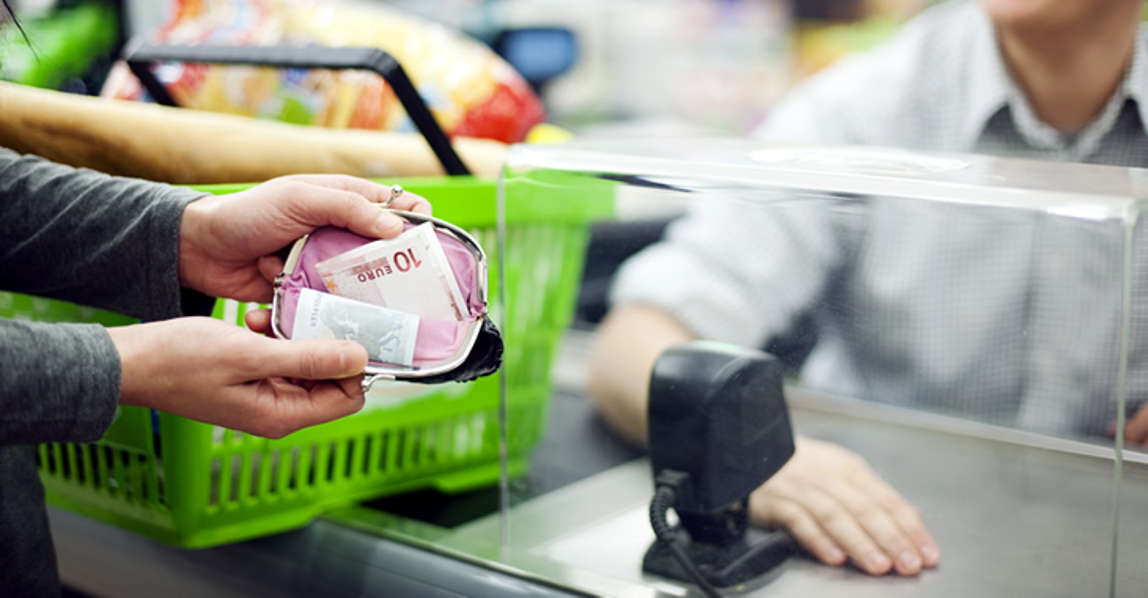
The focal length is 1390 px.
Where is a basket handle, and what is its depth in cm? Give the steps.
Location: (299, 59)
Endpoints: (129, 46), (437, 121)
Size in the image = √((437 − 129)² + (121 − 46)²) = 317 px
Physical size ≈ 24.7 cm
Depth = focal length × physical size ÷ size in the image = 1390 × 24.7 ÷ 317 = 108.3 cm
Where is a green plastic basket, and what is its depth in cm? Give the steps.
Location: (359, 446)
Endpoints: (52, 502), (609, 210)
Size in the image = √((609 − 52)² + (502 − 210)²) = 629 px
Physical size ≈ 49.6 cm
Depth = focal length × physical size ÷ size in the image = 1390 × 49.6 ÷ 629 = 109.6 cm
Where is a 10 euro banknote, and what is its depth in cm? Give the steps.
Location: (400, 276)
Endpoints: (315, 265), (458, 285)
Size in the image = √((458 − 315)² + (285 − 265)²) = 144 px
Physical size ≈ 8.3 cm
Depth = focal length × physical size ÷ size in the image = 1390 × 8.3 ÷ 144 = 80.1 cm
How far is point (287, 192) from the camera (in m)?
0.813
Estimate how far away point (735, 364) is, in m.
0.934
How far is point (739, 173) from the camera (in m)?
0.943
